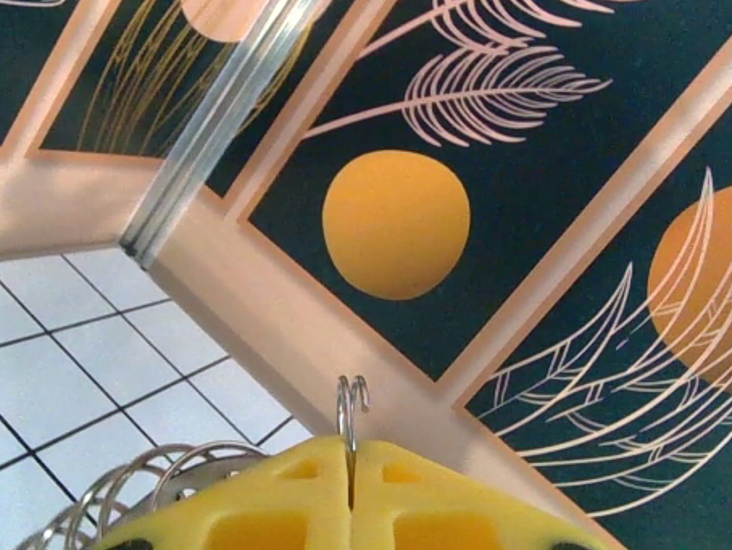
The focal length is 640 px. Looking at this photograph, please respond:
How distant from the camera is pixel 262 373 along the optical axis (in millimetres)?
802

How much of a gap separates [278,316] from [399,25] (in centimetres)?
38.2

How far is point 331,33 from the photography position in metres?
0.74

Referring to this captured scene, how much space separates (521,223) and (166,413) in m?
0.42

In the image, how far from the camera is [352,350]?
0.79 m

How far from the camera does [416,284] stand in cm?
75.5

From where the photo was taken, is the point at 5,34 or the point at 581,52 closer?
the point at 5,34

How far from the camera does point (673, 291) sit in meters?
0.68

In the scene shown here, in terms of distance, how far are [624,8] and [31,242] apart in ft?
2.20

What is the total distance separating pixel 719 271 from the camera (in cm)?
66.1

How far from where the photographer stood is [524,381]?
73.3 cm

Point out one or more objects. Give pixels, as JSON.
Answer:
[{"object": "thin metal ring", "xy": [349, 402]}]

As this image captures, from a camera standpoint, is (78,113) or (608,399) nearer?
(78,113)

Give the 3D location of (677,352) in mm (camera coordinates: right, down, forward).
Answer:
(325, 80, 683)

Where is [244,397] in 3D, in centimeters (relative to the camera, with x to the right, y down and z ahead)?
(-13.2, 13.2, 69.1)

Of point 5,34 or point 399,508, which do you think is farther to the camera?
point 5,34

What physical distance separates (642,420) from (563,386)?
0.282 feet

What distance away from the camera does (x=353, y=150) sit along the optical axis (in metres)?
0.76
